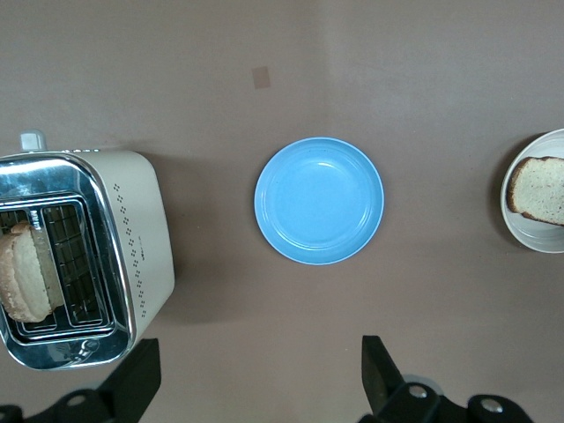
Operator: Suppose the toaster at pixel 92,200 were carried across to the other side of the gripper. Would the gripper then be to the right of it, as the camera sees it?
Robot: No.
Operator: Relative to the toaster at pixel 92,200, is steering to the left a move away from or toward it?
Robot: Toward.
